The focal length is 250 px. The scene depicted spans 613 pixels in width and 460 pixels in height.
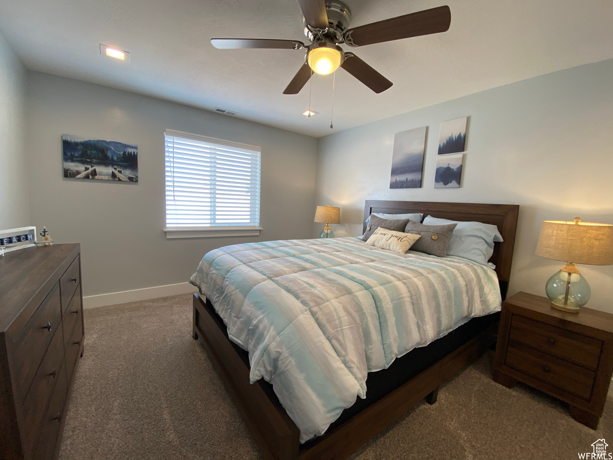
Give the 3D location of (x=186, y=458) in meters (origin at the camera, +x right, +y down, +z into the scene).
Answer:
(-0.60, 1.14, 1.23)

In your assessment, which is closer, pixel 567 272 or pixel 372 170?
pixel 567 272

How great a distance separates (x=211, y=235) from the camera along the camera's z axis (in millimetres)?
3500

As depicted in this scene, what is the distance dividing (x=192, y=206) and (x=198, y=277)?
63.8 inches

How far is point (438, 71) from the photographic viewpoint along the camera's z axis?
2.09 meters

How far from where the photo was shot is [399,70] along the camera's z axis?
2.10m

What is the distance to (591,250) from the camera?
154 centimetres

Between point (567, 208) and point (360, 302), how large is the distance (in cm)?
205

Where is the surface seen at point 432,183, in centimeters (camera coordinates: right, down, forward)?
(147, -54, 288)

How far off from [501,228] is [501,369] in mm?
1197

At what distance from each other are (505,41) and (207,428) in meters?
3.09

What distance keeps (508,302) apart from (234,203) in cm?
331

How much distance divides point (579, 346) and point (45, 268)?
3052 mm

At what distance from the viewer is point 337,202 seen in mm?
4059

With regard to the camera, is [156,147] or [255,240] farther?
[255,240]

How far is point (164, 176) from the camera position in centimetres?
308

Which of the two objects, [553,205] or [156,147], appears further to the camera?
[156,147]

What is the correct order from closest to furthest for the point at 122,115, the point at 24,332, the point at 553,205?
the point at 24,332 < the point at 553,205 < the point at 122,115

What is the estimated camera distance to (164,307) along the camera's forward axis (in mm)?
2875

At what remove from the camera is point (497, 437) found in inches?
55.6

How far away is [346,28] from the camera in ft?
5.08

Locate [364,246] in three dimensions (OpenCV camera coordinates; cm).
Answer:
(61, 17, 258)

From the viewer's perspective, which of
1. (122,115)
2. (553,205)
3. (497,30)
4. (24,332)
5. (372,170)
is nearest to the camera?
(24,332)
